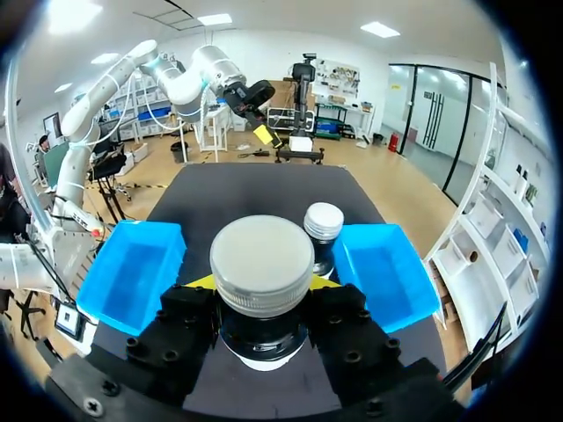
- Give the depth of pixel x=336, y=67 relative to the camera. Report lengths in metres. Round it. Just the number.
= 3.2
- Verify: pixel x=190, y=107 has smaller depth from the camera than pixel x=267, y=254. Answer yes or no.
= No.
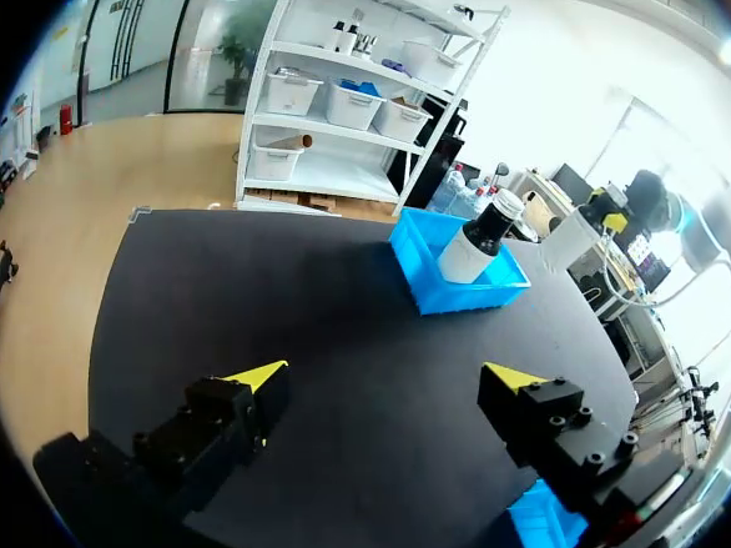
- Give the depth of the held bottle @ x=570, y=239 relative to the camera. Report lengths in metres. Round it. Just the number.
= 0.3
- Verify: pixel x=338, y=300 has smaller depth from the camera than pixel x=503, y=142. Answer yes or no.
= Yes.
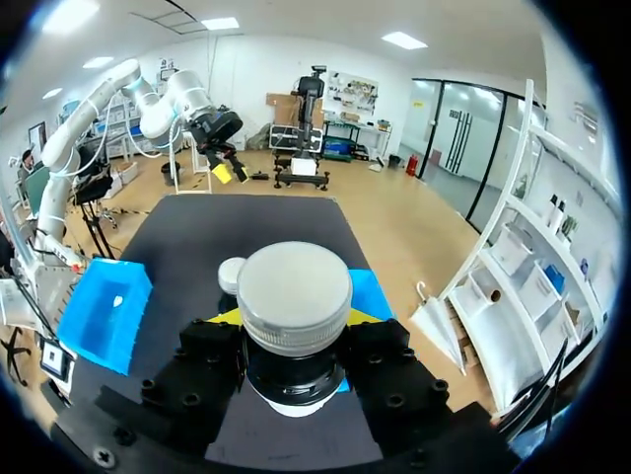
- Give the depth of pixel x=365, y=163 relative to the camera. Report lengths in metres. Round it. Just the number.
= 4.0
- Verify: pixel x=391, y=263 has smaller depth from the camera than the held bottle @ x=295, y=295. Answer yes or no.
= No.
